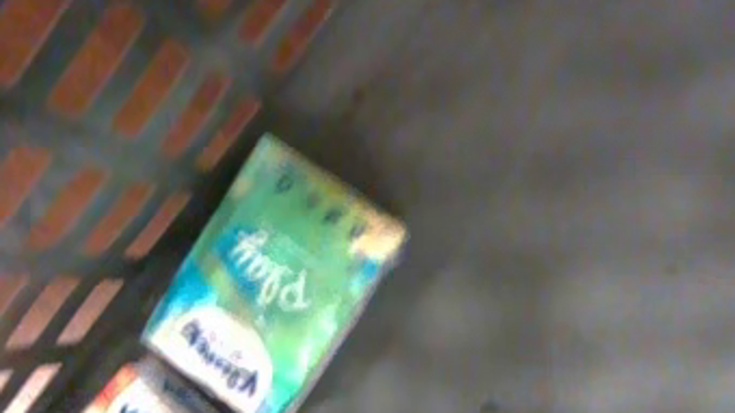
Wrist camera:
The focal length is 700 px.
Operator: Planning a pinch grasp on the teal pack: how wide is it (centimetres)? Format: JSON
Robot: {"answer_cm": 5.2}
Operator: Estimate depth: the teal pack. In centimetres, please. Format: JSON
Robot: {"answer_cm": 20.2}
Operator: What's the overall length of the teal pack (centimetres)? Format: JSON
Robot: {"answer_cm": 7.4}
